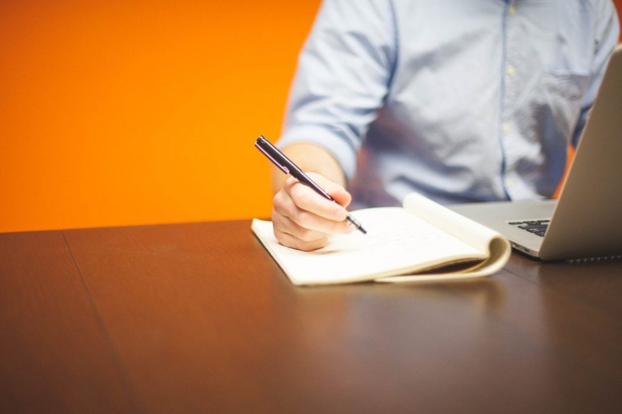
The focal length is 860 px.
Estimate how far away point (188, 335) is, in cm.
61.3
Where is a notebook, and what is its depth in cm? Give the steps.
Location: (395, 249)
Edges: (272, 254), (509, 243)
Size in pixels = √((509 − 272)² + (254 − 243)²) = 237 px
Physical size ≈ 21.0 cm
Depth = focal length × physical size / size in pixels = 860 × 21.0 / 237 = 76.2 cm
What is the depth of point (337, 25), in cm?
116.6
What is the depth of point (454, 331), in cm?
62.8
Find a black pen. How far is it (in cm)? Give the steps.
Location: (297, 174)
Edges: (257, 139), (365, 231)
Size in pixels = √((365 − 257)² + (231 − 139)²) = 142 px
Physical size ≈ 13.2 cm
Depth = focal length × physical size / size in pixels = 860 × 13.2 / 142 = 79.9 cm
